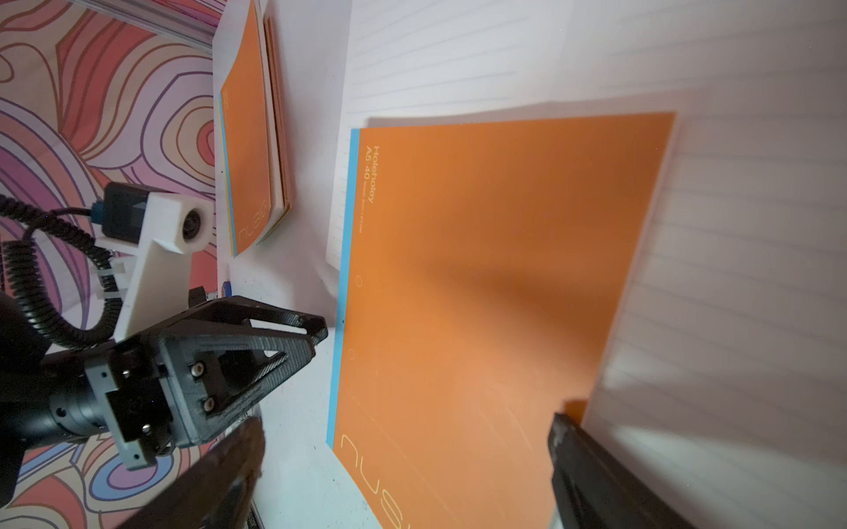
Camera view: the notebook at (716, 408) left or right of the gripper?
right

